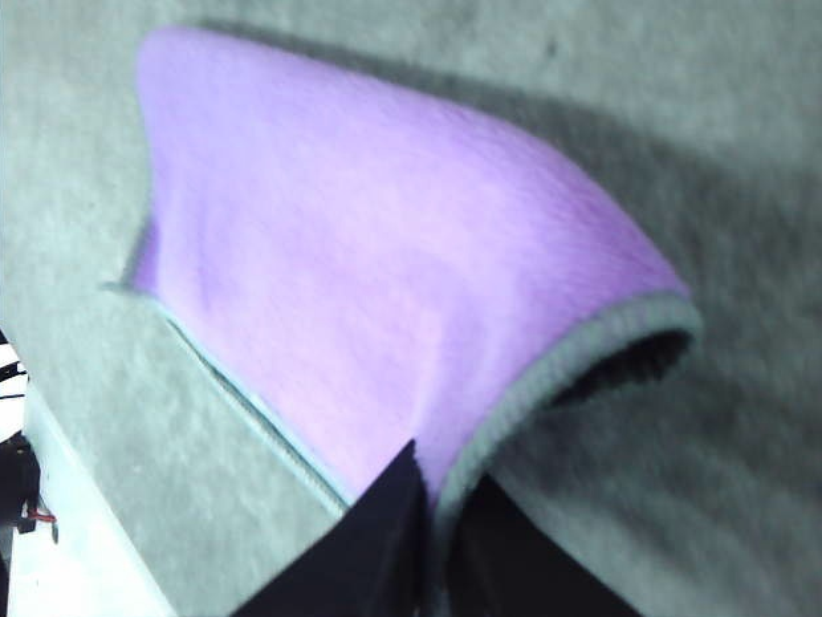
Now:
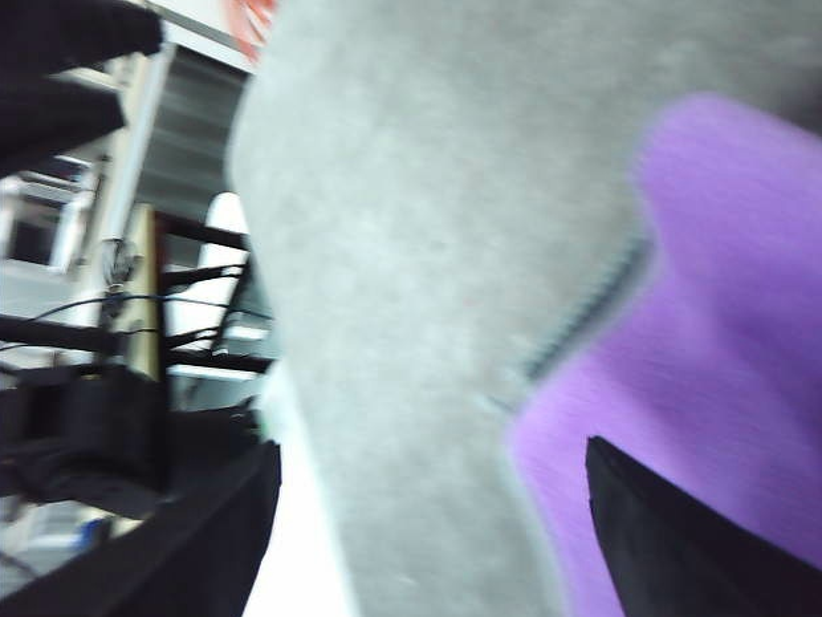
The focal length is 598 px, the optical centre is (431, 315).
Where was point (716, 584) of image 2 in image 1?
on the gripper
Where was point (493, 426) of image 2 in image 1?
[148, 313]
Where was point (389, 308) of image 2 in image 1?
[77, 277]
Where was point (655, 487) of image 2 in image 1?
on the gripper
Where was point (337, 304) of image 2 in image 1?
[48, 301]
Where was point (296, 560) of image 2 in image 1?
[77, 532]
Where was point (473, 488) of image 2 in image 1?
[150, 367]
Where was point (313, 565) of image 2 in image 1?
[87, 523]
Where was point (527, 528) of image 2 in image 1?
[179, 367]
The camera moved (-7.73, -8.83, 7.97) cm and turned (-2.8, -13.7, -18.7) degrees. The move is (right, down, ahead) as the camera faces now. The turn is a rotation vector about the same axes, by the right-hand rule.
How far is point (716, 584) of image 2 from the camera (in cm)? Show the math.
In image 1: it moves with the camera, so can't triangulate
Estimated depth ≈ 7.7 cm
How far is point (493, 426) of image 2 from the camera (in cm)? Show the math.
In image 1: (148, 313)
Lens distortion: small
With the camera's turn undone = (148, 313) rotated by (2.8, 13.7, 18.7) degrees = (323, 223)
Disparity in y = 223 - 426 = -203 px
Pixels from centre = 223 - 315 = -92 px
Depth = (focal length * move down - pixels from centre * move ahead) / disparity = (598 * (-8.83) - (-92) * 7.97) / (-203) = (-5280.34 - (-733.24)) / (-203) = -4547.1 / (-203) = 22.4 cm
